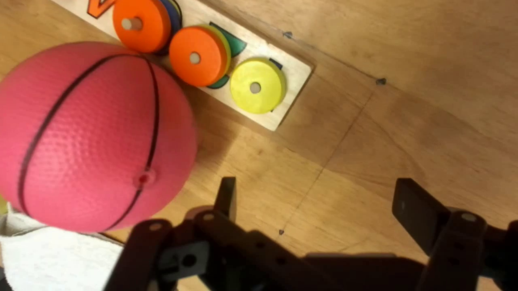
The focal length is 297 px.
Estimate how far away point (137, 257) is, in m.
0.092
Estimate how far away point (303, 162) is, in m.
0.233
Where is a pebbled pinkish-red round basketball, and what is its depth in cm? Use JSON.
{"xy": [96, 137], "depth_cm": 14.0}
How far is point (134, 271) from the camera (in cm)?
8.6
